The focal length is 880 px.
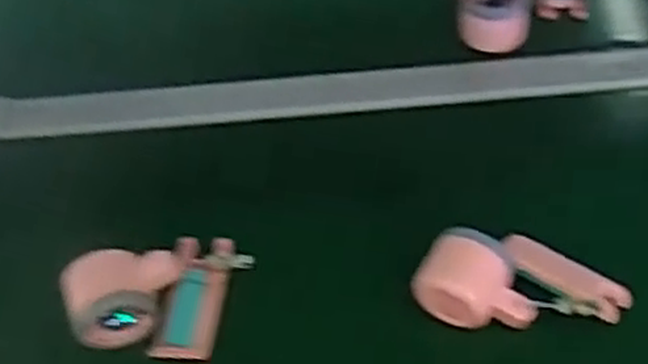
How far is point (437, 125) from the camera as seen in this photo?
0.927 m

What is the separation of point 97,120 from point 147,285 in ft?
0.868

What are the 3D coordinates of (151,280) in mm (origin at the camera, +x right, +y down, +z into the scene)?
(-126, 73, 667)

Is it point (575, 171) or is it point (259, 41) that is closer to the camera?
point (575, 171)

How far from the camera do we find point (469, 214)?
928 millimetres

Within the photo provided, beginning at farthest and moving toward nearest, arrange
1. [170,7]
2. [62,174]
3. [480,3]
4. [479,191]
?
1. [170,7]
2. [62,174]
3. [479,191]
4. [480,3]

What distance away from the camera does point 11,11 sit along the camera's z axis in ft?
4.149

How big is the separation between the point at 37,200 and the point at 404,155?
1.802ft

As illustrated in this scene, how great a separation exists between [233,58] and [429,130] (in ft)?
1.805

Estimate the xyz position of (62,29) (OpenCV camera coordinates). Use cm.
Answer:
(-37.1, -21.7, 132.1)

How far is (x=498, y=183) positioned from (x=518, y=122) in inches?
2.61

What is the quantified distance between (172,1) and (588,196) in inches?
29.31

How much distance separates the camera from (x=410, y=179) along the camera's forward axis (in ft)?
3.140

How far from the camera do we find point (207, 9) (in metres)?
1.353

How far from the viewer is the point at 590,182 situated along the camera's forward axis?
33.69 inches

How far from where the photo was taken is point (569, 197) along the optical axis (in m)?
0.869

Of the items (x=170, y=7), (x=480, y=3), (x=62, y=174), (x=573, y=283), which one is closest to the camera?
(x=573, y=283)

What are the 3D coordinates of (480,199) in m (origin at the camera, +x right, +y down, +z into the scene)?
(0.165, 0.018, 0.918)

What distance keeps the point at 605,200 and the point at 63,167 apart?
2.389 feet

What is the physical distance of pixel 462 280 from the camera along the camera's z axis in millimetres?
631

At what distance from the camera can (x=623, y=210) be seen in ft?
2.723

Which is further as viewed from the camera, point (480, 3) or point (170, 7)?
point (170, 7)

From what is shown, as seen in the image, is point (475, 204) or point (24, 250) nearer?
point (475, 204)
